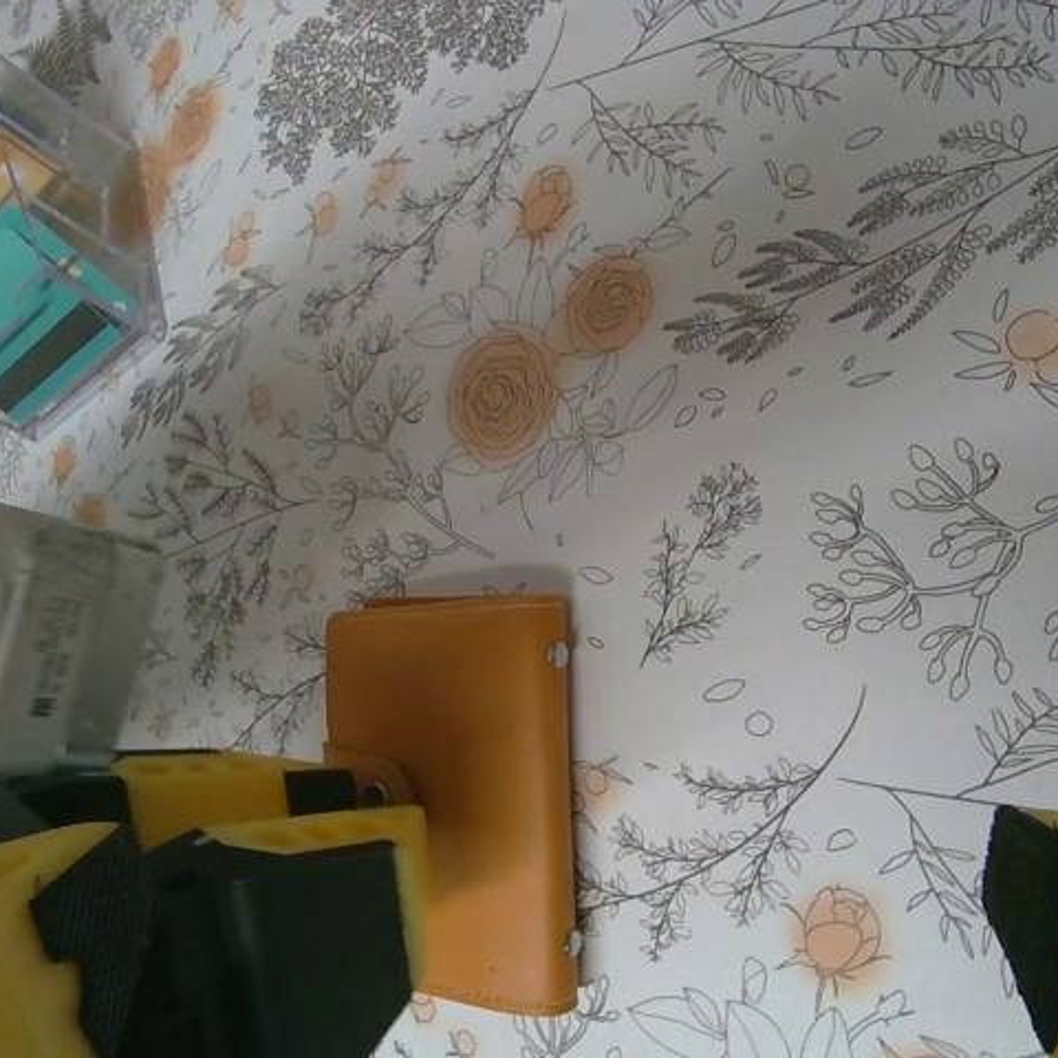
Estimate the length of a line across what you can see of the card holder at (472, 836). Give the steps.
Actual size ~ 10.6 cm
Opposite edges: (445, 598), (455, 999)
Size in pixels = sqrt((455 - 445)**2 + (999 - 598)**2) = 401 px
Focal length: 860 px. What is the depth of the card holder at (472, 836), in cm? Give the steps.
Distance = focal length * actual size / size in pixels = 860 * 10.6 / 401 = 22.7 cm
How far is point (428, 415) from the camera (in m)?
0.264
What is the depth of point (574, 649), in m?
0.230
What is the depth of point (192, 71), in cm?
34.5
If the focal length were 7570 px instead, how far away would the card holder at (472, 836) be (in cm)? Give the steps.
Distance = focal length * actual size / size in pixels = 7570 * 10.6 / 401 = 200.1 cm
